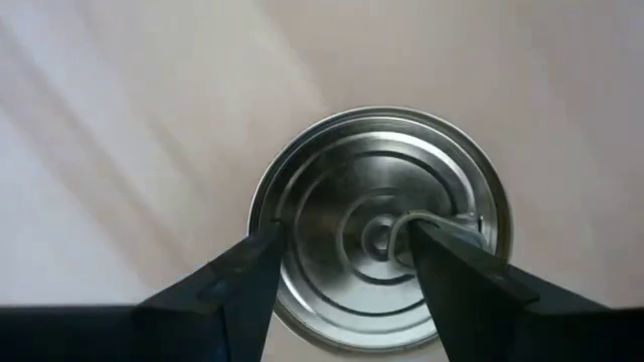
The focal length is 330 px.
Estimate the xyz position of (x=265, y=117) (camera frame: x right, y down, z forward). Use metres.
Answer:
(-0.026, -0.029, 0.149)

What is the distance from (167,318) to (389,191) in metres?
0.116

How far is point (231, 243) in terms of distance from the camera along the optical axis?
0.160 metres

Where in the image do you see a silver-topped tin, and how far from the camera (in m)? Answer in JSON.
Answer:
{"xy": [377, 226], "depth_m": 0.145}

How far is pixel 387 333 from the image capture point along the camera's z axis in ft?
0.500

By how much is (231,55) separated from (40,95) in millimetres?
88

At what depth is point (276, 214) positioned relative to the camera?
0.145 meters

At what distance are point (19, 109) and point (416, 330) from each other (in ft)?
0.680

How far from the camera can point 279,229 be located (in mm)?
99

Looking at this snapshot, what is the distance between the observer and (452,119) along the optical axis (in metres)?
0.150

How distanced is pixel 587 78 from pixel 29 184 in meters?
0.263

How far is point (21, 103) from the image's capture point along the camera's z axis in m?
0.146

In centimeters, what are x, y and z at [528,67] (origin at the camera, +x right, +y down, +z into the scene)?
(9.4, -5.1, 14.7)

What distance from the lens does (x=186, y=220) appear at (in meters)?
0.156

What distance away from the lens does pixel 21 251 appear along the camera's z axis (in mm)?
157
